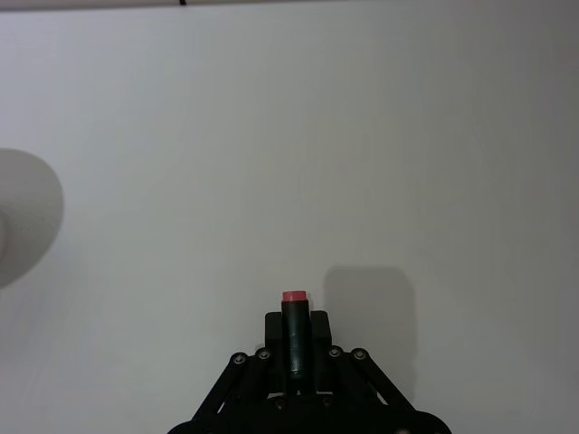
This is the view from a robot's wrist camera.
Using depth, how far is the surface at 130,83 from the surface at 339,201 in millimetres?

Somewhere around 169 mm.

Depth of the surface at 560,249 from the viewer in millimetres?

Depth: 226 mm.

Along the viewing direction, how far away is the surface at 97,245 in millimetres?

It's roughly 209 mm from the lens.

